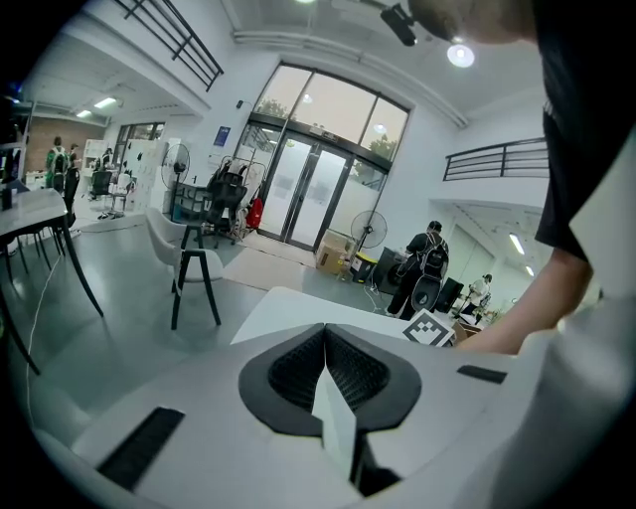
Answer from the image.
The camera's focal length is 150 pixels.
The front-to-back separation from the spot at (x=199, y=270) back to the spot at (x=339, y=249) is 2.1 meters.
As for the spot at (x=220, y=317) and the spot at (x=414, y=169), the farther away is the spot at (x=414, y=169).
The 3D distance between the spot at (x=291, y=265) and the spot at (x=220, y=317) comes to 1.5 meters.
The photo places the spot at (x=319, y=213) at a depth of 3.3 meters.
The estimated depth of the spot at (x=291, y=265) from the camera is 2.5 meters.
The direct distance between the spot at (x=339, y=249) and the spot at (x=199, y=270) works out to 2.4 meters.
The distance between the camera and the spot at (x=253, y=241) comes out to 2.8 meters.
